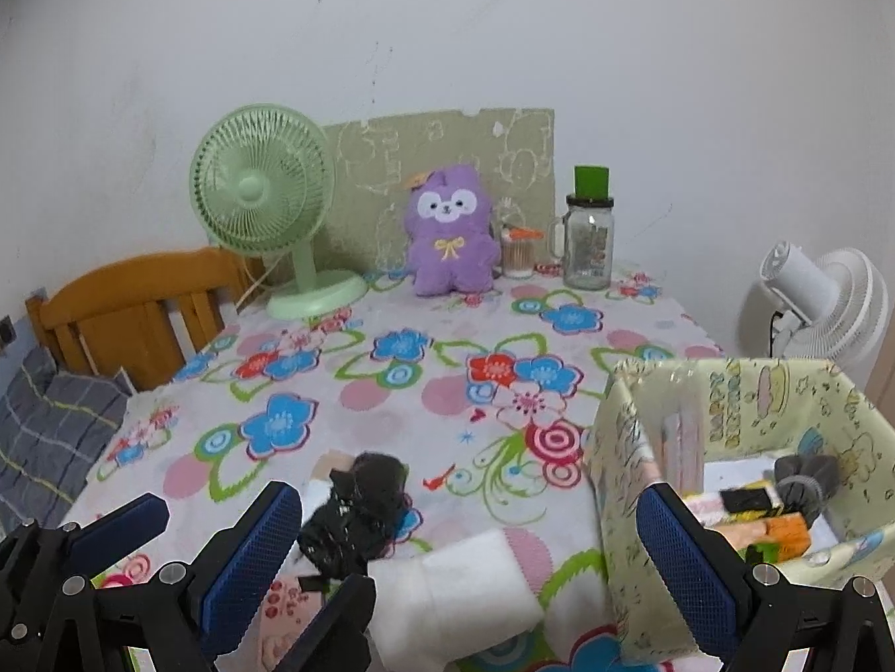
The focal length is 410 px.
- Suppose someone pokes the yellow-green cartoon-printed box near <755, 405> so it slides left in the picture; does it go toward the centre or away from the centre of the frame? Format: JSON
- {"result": "toward the centre"}
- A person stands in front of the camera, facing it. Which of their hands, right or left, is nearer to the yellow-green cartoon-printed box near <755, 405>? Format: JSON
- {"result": "left"}
